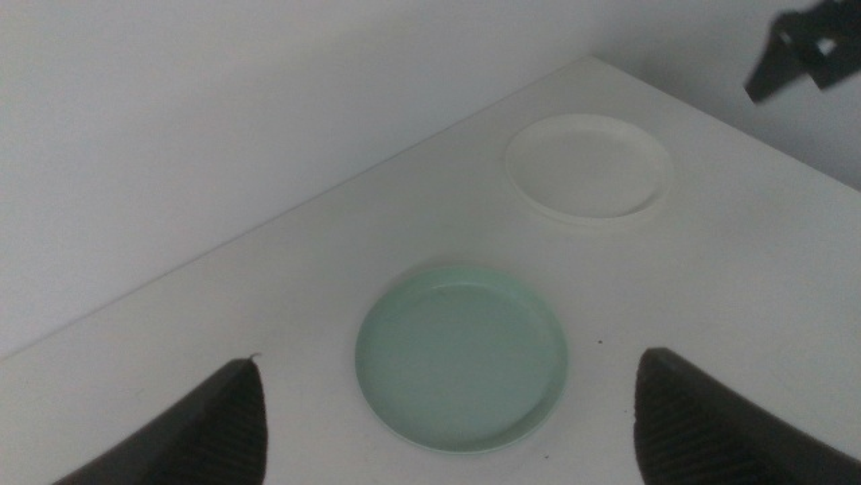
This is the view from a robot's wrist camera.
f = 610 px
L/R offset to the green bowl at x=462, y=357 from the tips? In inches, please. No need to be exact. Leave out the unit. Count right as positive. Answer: 1
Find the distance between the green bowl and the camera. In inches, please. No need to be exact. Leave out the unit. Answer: 22
